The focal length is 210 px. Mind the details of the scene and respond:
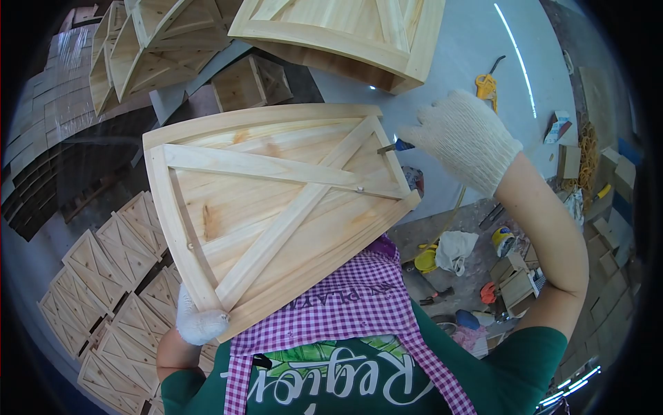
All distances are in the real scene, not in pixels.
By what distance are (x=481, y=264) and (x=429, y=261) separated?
0.209m

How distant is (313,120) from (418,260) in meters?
0.514

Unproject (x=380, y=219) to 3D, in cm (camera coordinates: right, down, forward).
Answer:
(8.1, 1.0, 30.5)

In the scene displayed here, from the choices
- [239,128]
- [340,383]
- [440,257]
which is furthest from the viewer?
[440,257]

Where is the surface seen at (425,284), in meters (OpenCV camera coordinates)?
(0.336, 0.243, 0.629)

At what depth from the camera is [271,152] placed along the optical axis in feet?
0.800

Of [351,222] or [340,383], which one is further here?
[351,222]

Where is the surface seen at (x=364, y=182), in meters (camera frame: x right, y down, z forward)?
(0.056, -0.043, 0.299)

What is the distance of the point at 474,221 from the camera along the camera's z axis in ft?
1.623

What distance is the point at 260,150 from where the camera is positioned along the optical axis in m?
0.237

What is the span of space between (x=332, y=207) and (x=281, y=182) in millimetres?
75

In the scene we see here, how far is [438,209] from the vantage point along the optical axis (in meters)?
0.493

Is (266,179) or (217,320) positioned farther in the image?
(266,179)

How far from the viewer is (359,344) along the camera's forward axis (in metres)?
0.178

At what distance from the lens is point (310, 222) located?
259 millimetres

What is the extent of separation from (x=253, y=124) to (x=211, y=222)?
5.05 inches

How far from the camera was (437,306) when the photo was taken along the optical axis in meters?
0.708

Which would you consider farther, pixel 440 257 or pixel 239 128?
pixel 440 257

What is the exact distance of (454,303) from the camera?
0.673 m

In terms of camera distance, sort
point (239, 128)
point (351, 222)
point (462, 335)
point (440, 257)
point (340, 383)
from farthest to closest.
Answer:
point (462, 335) → point (440, 257) → point (351, 222) → point (239, 128) → point (340, 383)

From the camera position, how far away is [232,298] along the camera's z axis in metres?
0.184

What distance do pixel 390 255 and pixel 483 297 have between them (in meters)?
0.532

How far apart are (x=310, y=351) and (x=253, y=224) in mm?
146
